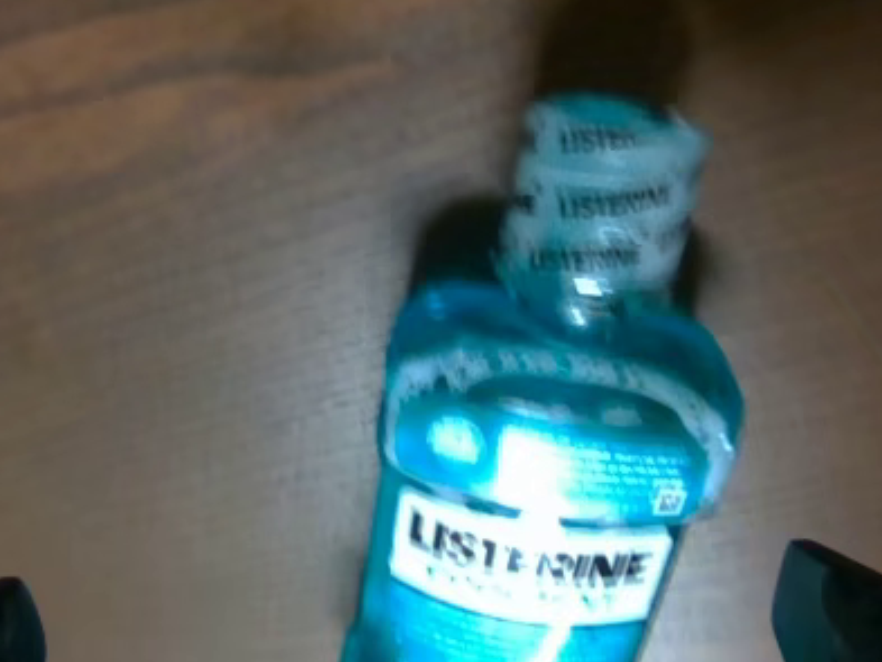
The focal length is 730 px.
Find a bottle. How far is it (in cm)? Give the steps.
Pixel: (562, 407)
Edges: (382, 412), (731, 466)
Span in pixels = √((731 − 382)² + (466 − 412)²) = 353 px
Real span ≈ 6.7 cm
Distance from the camera = focal length × real span / span in pixels = 730 × 6.7 / 353 = 13.9 cm
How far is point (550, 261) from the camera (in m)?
0.127
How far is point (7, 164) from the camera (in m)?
0.168
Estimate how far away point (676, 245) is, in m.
0.127
